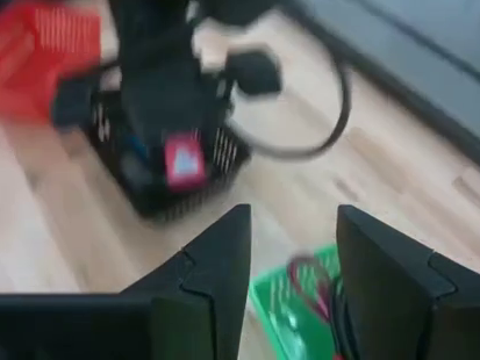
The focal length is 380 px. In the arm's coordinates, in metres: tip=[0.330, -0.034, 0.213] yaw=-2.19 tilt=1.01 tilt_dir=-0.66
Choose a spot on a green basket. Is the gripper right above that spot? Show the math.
Green basket: pixel (298, 331)
Spot straight below the gripper: (253, 355)
Error right in the image: about 0.029 m
Error up in the image: about 0.008 m
Image right, in the arm's axes = (cos(yaw), sin(yaw)) = (cos(-2.19), sin(-2.19)) = (-0.580, -0.814)
Image up, in the arm's axes = (-sin(yaw), cos(yaw)) = (0.814, -0.580)
Move = error right * image right + error up * image up = 0.029 * (-0.580, -0.814) + 0.008 * (0.814, -0.580) = (-0.010, -0.028) m
Target = tip + move = (0.330, -0.034) + (-0.010, -0.028) = (0.320, -0.062) m
Length of the move = sqrt((-0.010)^2 + (-0.028)^2) = 0.030 m
Lined up (within 0.02 m)? 0.030 >= 0.02, so no
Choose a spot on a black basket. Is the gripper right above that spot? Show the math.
Black basket: pixel (160, 204)
Spot straight below the gripper: (253, 355)
Error right in the image: about -0.087 m
Error up in the image: about 0.121 m
Image right, in the arm's axes = (cos(yaw), sin(yaw)) = (cos(-2.19), sin(-2.19)) = (-0.580, -0.814)
Image up, in the arm's axes = (-sin(yaw), cos(yaw)) = (0.814, -0.580)
Move = error right * image right + error up * image up = -0.087 * (-0.580, -0.814) + 0.121 * (0.814, -0.580) = (0.149, 0.001) m
Target = tip + move = (0.330, -0.034) + (0.149, 0.001) = (0.479, -0.033) m
Length of the move = sqrt(0.149^2 + 0.001^2) = 0.149 m
Lined up (within 0.02 m)? 0.149 >= 0.02, so no
